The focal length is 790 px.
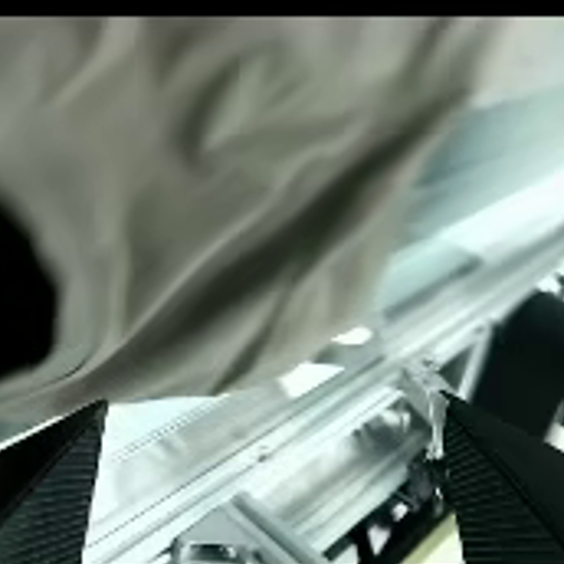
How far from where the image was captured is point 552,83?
0.551 metres

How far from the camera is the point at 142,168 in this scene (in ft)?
0.896

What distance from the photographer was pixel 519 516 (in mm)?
87

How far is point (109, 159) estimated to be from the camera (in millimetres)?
262

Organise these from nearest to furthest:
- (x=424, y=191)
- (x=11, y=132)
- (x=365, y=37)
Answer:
(x=11, y=132), (x=365, y=37), (x=424, y=191)

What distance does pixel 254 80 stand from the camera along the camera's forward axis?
294mm

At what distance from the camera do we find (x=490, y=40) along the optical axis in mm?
448

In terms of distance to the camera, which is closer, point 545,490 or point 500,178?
point 545,490

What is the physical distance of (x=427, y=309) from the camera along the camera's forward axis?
0.559 metres

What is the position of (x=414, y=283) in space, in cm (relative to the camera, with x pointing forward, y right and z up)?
(51.9, 8.7, -0.1)

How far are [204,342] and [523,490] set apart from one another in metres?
0.232

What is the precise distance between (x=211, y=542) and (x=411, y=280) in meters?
0.216

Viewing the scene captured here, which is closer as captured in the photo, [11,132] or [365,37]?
[11,132]

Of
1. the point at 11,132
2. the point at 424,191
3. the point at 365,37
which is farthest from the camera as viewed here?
the point at 424,191

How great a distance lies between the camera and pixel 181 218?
0.291 m

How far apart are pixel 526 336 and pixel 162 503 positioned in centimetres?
36.6

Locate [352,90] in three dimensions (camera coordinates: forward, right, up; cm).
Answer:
(34.9, 3.1, 8.4)

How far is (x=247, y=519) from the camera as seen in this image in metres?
0.395

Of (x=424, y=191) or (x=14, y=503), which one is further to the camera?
(x=424, y=191)

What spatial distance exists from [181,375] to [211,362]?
1.5 centimetres

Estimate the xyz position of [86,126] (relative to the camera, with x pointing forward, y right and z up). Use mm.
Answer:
(251, -62, 50)

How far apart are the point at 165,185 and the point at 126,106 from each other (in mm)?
36

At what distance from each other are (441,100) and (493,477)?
346mm
